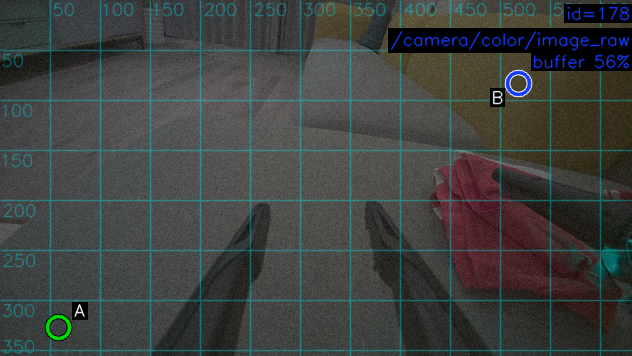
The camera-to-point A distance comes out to 0.15 meters.
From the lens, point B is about 0.64 meters away.
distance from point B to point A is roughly 0.96 meters
